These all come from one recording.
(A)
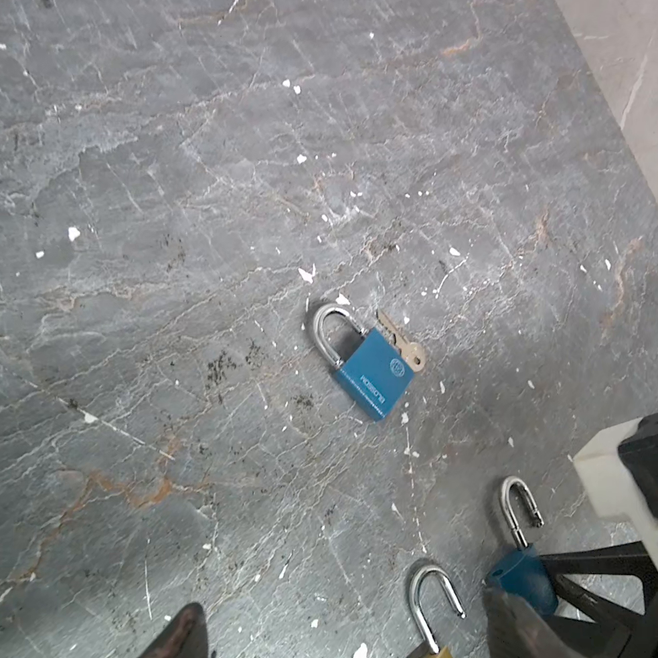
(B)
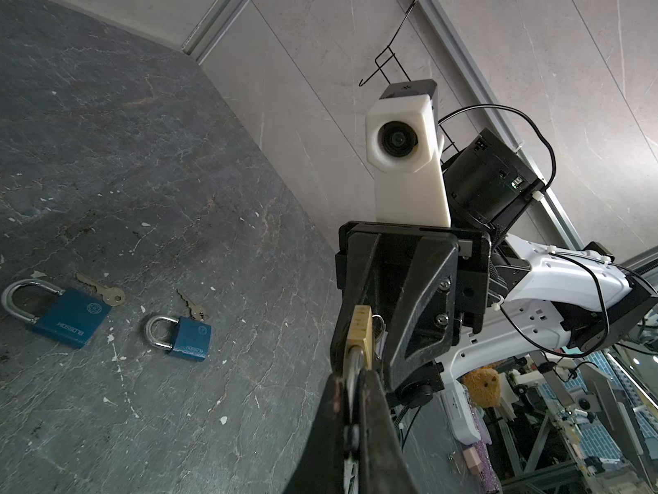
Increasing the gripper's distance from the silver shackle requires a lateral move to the right.
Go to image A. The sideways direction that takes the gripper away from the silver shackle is left.
